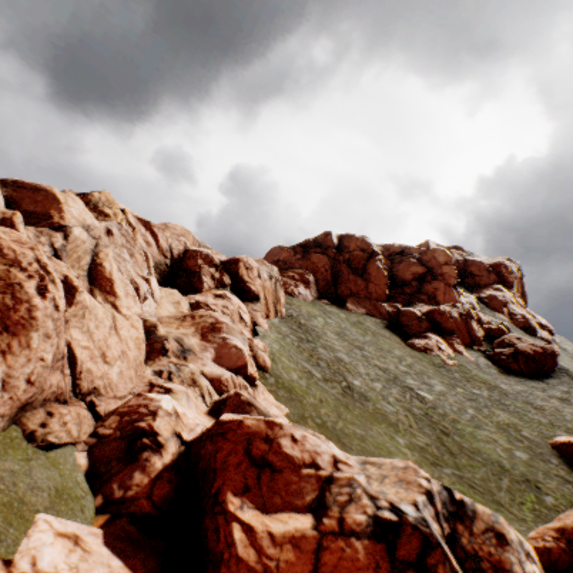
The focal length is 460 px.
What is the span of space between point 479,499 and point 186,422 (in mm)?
22678

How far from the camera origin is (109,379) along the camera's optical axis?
16.8 metres

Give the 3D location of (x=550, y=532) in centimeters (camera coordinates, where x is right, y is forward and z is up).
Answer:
(1410, 2678, -1333)

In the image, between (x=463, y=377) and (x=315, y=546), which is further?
(x=463, y=377)

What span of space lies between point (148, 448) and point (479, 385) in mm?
44413

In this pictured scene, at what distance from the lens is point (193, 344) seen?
26894mm

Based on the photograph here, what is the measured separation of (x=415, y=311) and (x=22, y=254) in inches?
2166

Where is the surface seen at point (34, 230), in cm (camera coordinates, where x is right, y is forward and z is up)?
(-980, 1666, 218)

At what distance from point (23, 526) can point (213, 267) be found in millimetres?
32185

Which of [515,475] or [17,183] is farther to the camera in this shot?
[515,475]

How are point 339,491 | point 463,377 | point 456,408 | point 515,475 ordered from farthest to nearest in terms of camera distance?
point 463,377 > point 456,408 > point 515,475 > point 339,491

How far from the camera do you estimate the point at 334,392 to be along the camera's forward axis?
3618 centimetres

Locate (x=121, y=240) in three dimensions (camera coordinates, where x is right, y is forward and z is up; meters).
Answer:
(-9.80, 25.99, 2.73)

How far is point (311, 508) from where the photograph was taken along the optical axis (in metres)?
12.2

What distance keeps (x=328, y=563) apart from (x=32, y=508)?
713cm

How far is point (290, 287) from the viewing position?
58.6m

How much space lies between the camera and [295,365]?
1440 inches

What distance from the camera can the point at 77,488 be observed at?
11697mm

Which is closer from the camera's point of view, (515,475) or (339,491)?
(339,491)

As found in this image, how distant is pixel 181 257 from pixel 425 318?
34.9 metres

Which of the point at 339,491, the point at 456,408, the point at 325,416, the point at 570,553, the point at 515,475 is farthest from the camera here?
the point at 456,408

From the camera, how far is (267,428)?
13.4 metres

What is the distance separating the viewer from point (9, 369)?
38.2 feet
